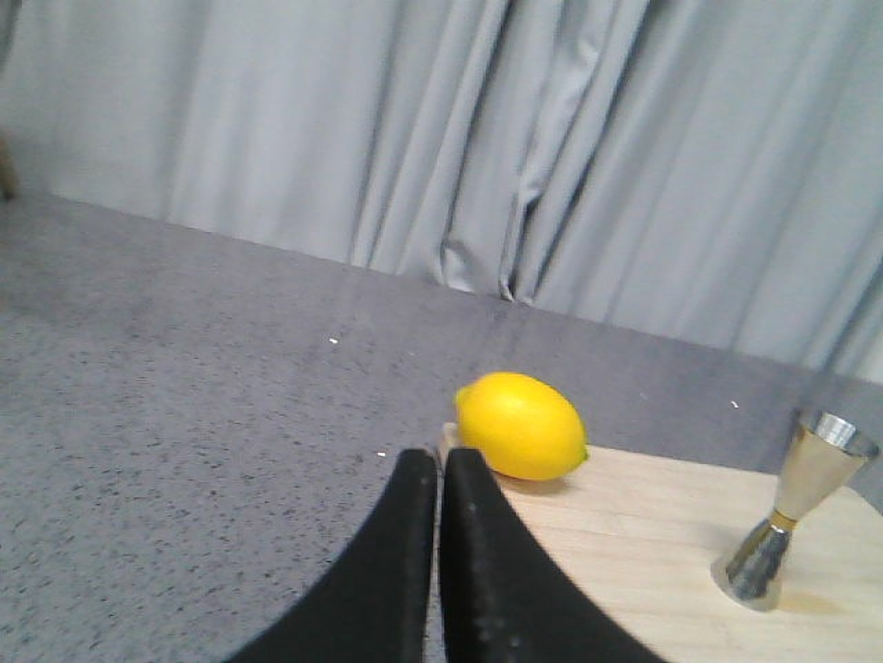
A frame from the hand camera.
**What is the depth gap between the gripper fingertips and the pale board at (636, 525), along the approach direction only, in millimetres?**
About 267 millimetres along the axis.

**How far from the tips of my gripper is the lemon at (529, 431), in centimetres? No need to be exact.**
About 31 centimetres from the lemon at (529, 431).

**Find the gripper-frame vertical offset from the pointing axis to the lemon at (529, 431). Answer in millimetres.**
The gripper should go 146 millimetres down.

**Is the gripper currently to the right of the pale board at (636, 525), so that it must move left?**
no

